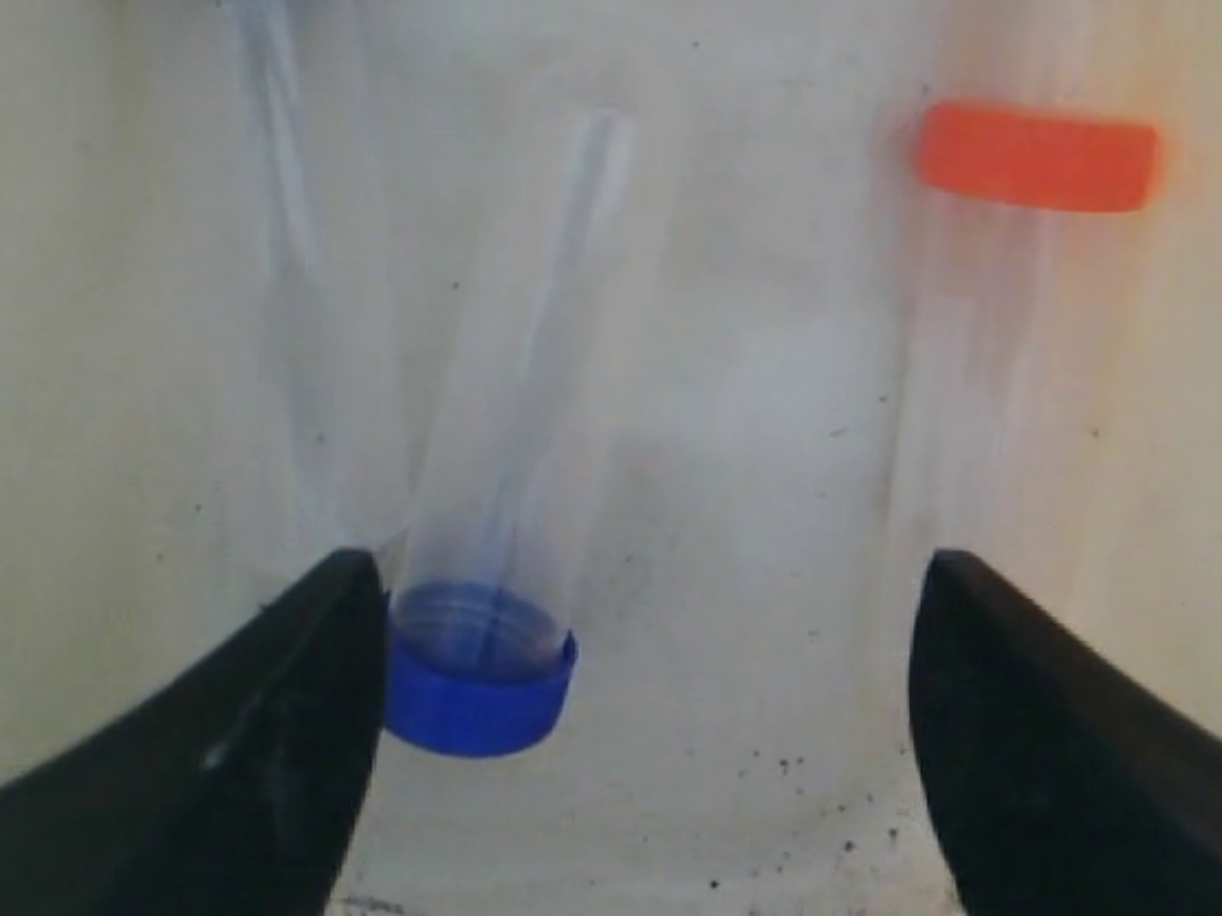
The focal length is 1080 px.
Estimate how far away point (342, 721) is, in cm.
10.2
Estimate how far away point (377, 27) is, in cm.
17.5
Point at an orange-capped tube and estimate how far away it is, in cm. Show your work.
Pixel: (1038, 155)
Opposite edges: (918, 142), (1158, 174)
Span in pixels = sqrt((1158 - 918)**2 + (174 - 142)**2) = 242 px
Actual span ~ 3.7 cm
Distance from the camera = focal length * actual span / span in pixels = 1080 * 3.7 / 242 = 16.5 cm
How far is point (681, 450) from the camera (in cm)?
19.5
